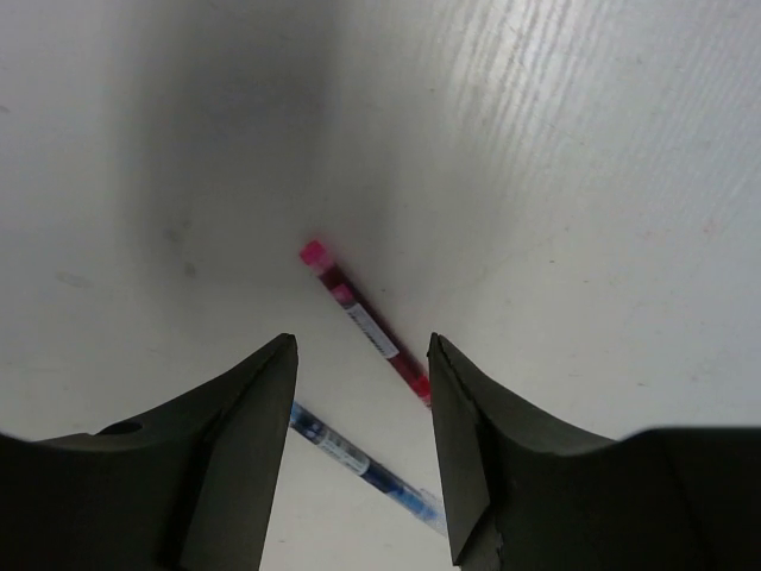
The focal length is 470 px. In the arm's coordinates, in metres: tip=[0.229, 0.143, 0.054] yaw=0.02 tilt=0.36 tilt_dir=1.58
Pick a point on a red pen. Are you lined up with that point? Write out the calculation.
Red pen: pixel (315, 256)
Going straight down, the gripper lands at: (365, 276)
Offset right in the picture ≈ -0.019 m
Offset up in the picture ≈ 0.009 m
Picture right, in the arm's axes = (cos(yaw), sin(yaw)) = (cos(0.02), sin(0.02)) = (1.000, 0.020)
Picture up, in the arm's axes = (-sin(yaw), cos(yaw)) = (-0.020, 1.000)
Move = offset right × picture right + offset up × picture up = -0.019 × (1.000, 0.020) + 0.009 × (-0.020, 1.000) = (-0.019, 0.009) m
New position = tip + move = (0.229, 0.143) + (-0.019, 0.009) = (0.210, 0.152) m
Distance to move = √((-0.019)² + 0.009²) = 0.021 m
Lined up (within 0.02 m)? 0.021 ≥ 0.02, so no
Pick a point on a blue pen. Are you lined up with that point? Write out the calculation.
Blue pen: pixel (421, 504)
Going straight down, the gripper lands at: (365, 276)
Offset right in the picture ≈ 0.031 m
Offset up in the picture ≈ -0.146 m
Picture right, in the arm's axes = (cos(yaw), sin(yaw)) = (cos(0.02), sin(0.02)) = (1.000, 0.020)
Picture up, in the arm's axes = (-sin(yaw), cos(yaw)) = (-0.020, 1.000)
Move = offset right × picture right + offset up × picture up = 0.031 × (1.000, 0.020) + (-0.146) × (-0.020, 1.000) = (0.034, -0.145) m
New position = tip + move = (0.229, 0.143) + (0.034, -0.145) = (0.263, -0.002) m
Distance to move = √(0.034² + (-0.145)²) = 0.149 m
Lined up (within 0.02 m)? 0.149 ≥ 0.02, so no
